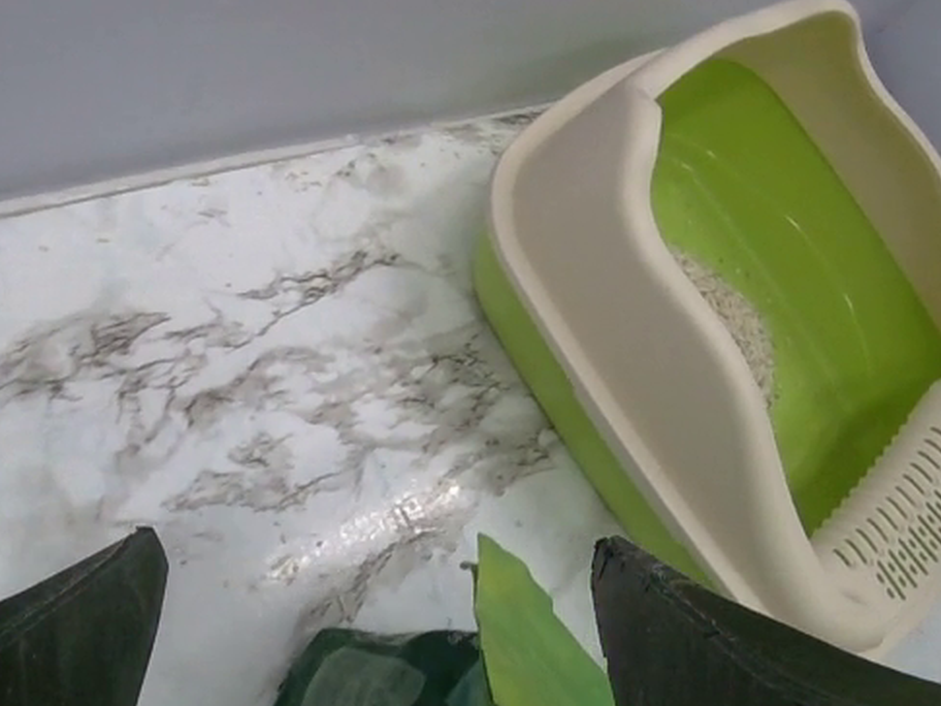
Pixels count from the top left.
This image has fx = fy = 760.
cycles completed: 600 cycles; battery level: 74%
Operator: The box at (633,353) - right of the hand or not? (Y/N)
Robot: Y
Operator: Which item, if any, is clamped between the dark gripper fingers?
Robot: Nothing is clearly clamped between them
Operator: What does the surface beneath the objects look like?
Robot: White with grey-brown marble veining
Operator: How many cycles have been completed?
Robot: 600 cycles have been completed.
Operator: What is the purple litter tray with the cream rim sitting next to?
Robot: The tray is green, not purple; it's by a grey wall
